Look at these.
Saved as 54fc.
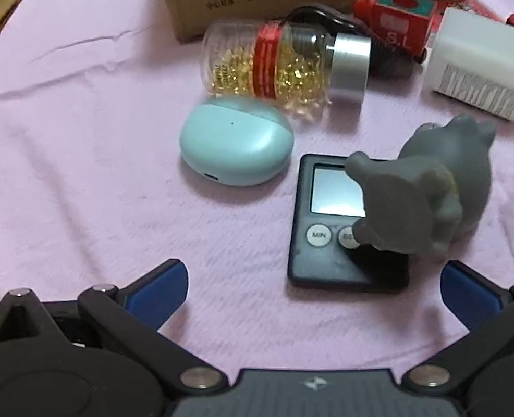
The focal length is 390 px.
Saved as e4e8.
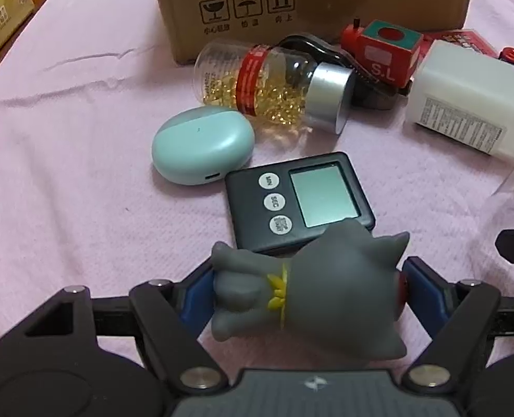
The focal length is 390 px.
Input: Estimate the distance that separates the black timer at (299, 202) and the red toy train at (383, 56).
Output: ~10.6 cm.
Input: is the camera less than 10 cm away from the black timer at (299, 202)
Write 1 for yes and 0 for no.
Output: 0
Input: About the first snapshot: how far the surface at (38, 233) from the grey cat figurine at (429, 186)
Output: ~19.6 cm.
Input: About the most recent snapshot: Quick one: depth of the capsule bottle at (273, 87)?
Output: ~20.9 cm.
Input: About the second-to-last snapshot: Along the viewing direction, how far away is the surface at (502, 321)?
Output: ~7.1 cm.
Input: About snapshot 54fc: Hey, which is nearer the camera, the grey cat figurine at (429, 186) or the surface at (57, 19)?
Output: The grey cat figurine at (429, 186).
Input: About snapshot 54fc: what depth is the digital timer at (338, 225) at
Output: ~16.9 cm.
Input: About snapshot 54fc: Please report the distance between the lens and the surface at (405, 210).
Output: ~12.6 cm.
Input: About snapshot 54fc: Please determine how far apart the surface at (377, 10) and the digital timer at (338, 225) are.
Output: ~13.3 cm.
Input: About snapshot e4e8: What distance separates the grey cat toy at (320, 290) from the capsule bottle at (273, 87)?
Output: ~12.5 cm.
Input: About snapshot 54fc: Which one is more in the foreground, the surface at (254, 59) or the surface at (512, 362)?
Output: The surface at (512, 362).
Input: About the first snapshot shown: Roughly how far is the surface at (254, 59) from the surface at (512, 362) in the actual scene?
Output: ~18.6 cm.
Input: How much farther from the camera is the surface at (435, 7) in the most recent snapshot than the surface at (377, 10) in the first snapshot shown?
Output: 5.9 cm.
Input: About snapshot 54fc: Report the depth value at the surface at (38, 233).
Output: ~19.3 cm.
